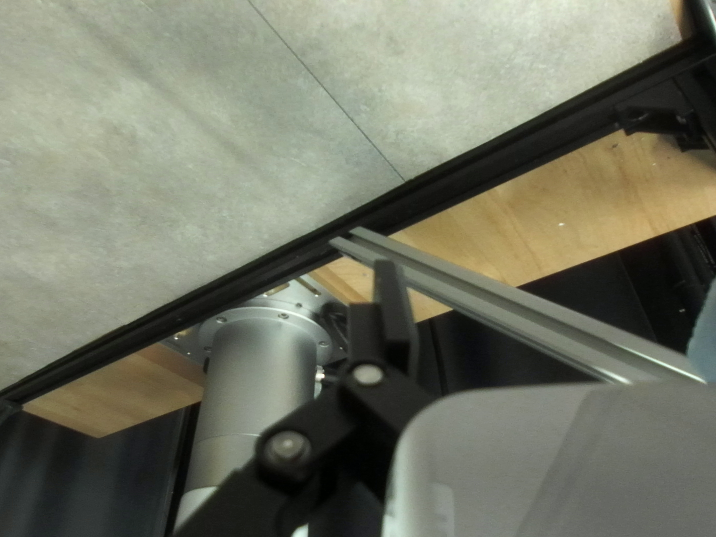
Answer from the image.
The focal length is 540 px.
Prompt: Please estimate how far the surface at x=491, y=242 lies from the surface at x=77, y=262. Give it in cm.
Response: 32cm.

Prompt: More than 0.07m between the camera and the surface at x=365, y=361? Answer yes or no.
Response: Yes.

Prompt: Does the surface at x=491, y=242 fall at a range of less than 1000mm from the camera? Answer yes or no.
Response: Yes.

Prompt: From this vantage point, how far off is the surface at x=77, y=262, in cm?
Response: 41cm.

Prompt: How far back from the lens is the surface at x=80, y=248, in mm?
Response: 394mm.

